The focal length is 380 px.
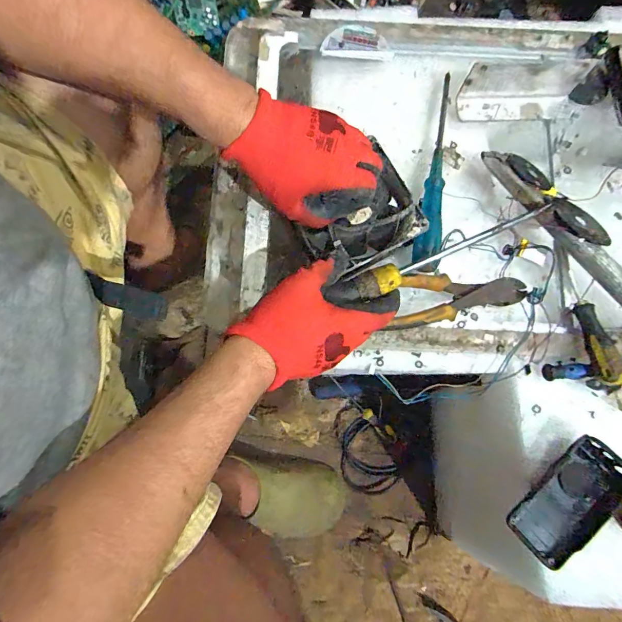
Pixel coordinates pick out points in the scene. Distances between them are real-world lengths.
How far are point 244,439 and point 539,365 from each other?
0.464 m

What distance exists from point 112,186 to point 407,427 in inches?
22.03

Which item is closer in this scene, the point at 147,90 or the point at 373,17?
the point at 147,90

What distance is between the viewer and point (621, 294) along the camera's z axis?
1.268 feet

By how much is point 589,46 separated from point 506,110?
13.8 centimetres

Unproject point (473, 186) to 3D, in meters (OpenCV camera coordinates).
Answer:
(0.186, -0.144, 0.434)

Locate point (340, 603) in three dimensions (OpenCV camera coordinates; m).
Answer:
(0.046, 0.460, 0.610)

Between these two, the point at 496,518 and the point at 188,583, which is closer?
the point at 188,583

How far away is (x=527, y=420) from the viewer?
40.1cm

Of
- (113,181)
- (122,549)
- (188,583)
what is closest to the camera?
(122,549)

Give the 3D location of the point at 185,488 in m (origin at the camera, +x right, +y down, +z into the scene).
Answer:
(-0.079, 0.111, 0.241)

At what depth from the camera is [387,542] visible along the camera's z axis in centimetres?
62.5

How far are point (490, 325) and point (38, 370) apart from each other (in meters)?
0.407

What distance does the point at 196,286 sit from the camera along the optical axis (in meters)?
0.727

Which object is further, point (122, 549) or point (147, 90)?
point (147, 90)

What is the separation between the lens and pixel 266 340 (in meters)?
0.298

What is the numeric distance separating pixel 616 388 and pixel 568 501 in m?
0.129

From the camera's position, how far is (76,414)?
0.927ft

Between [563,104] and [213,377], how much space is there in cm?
49.9

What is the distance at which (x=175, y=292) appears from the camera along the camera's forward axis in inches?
28.36

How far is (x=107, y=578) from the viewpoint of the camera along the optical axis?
203mm

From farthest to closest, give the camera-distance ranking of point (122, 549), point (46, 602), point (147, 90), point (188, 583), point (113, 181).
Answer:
point (113, 181) → point (147, 90) → point (188, 583) → point (122, 549) → point (46, 602)

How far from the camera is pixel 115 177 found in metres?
0.397
